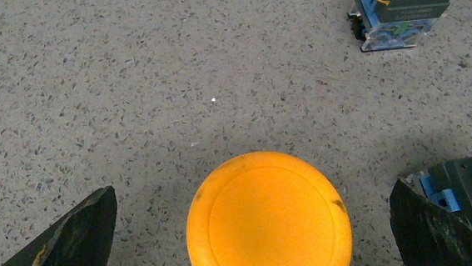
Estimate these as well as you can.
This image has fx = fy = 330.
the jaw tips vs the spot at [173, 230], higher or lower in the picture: higher
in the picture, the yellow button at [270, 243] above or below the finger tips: below
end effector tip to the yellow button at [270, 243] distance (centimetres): 2.9
